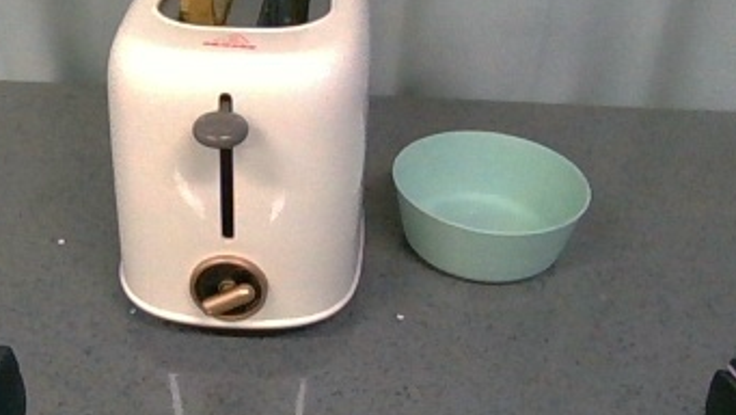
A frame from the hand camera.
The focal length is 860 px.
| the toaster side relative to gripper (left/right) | Left |
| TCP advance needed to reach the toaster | 0.267 meters |
